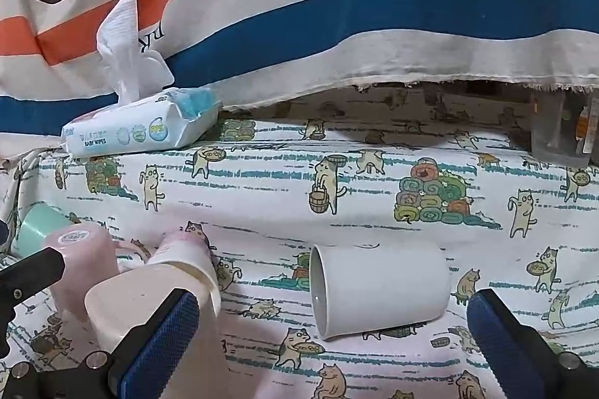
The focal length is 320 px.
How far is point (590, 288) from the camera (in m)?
0.295
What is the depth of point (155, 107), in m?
0.305
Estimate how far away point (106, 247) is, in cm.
24.0
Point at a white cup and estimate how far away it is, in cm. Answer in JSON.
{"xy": [388, 284], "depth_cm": 24.2}
